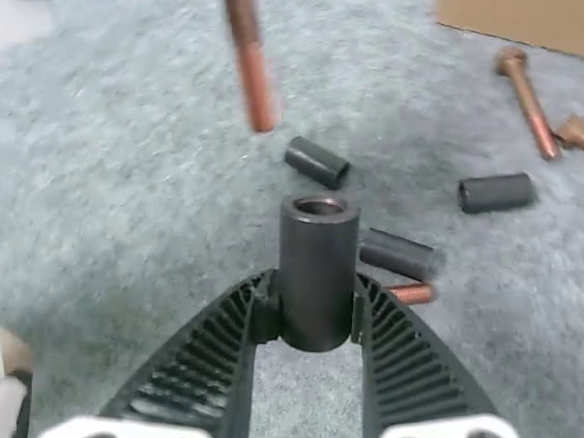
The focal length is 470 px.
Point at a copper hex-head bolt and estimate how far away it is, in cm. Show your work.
Pixel: (512, 59)
Edge pixels: (505, 47), (544, 159)
Span in the image = √((544 − 505)² + (159 − 47)²) = 119 px
Actual span ≈ 7.3 cm
Distance = focal length × actual span ÷ span in the image = 470 × 7.3 ÷ 119 = 28.8 cm
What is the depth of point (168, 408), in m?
0.081
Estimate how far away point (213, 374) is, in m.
0.090
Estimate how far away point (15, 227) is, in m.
0.265
